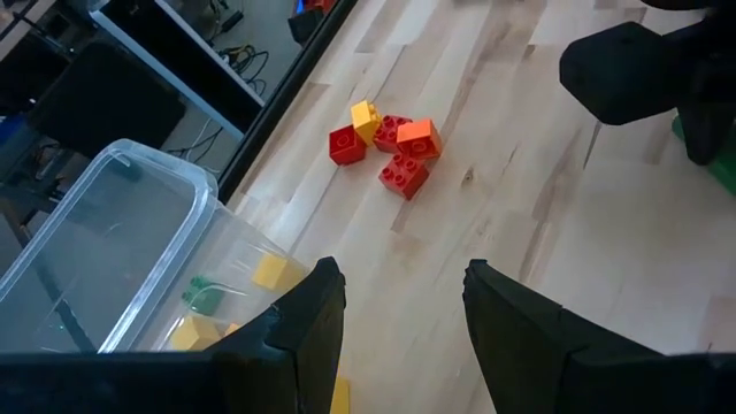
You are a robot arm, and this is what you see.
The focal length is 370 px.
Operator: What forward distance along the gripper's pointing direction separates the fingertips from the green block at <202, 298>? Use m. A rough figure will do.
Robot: Approximately 0.14 m.
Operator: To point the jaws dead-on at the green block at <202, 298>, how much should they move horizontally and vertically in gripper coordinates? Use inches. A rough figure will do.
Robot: The gripper should go 5 in left and 4 in down.
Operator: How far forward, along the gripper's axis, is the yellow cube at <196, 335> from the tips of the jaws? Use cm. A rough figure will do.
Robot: 13 cm along the approach axis.
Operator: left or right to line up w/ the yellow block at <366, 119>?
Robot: I'm going with left.
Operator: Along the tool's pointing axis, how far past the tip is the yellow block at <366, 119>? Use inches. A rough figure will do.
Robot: Close to 11 in.
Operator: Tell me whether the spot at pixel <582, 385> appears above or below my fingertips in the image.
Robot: The spot at pixel <582, 385> appears below the fingertips in the image.
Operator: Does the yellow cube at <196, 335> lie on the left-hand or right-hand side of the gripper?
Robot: Left, as far as I can tell.
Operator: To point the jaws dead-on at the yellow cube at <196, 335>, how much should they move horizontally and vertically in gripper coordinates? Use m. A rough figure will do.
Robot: Go 0.14 m left and 0.12 m down.
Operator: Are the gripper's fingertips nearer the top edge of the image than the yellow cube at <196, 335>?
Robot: Yes.
